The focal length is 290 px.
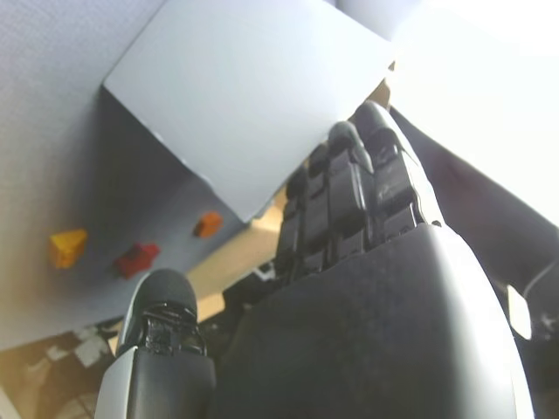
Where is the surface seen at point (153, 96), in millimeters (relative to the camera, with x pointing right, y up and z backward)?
(-104, 91, -206)

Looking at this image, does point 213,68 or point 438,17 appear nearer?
point 213,68

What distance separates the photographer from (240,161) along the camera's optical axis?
7.27 inches

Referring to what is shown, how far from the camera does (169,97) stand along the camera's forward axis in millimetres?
202

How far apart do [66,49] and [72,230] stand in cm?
18.5

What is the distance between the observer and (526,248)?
450mm

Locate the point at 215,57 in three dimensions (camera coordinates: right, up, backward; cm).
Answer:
(-5.7, 11.4, -19.7)

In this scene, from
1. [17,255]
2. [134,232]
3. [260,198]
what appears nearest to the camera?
[260,198]

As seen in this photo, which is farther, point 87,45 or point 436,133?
point 436,133

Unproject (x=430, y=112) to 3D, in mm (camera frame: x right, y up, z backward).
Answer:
(198, 167, -434)

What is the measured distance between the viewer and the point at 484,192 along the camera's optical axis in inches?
18.82

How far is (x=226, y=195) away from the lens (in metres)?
0.185

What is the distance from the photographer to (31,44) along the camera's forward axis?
0.171 m

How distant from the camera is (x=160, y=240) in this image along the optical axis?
0.441 metres

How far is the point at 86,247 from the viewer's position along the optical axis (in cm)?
33.1

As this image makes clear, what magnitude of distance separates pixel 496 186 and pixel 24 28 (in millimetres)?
575

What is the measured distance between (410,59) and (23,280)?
1.712 ft

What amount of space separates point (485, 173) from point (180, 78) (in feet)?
1.538

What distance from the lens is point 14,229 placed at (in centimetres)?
24.6

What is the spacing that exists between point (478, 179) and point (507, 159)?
0.062m

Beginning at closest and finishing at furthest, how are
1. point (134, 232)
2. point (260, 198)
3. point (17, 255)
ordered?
point (260, 198) < point (17, 255) < point (134, 232)

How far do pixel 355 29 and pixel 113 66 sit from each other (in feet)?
0.594

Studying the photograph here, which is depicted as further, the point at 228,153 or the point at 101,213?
the point at 101,213
